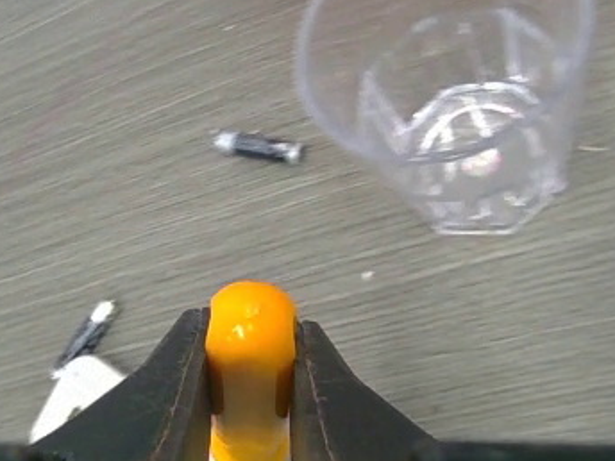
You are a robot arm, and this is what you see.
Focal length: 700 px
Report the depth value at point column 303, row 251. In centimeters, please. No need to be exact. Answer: The camera is 29 centimeters from point column 303, row 251.
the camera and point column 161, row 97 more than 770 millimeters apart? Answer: No.
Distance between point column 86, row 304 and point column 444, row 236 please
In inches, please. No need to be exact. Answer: Looks like 7 inches.
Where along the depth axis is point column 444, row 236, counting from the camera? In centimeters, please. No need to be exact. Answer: Estimated at 27 centimeters.
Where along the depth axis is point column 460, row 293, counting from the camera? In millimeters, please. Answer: Around 263 millimeters.
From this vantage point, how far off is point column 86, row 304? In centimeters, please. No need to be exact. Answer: The camera is 33 centimeters from point column 86, row 304.
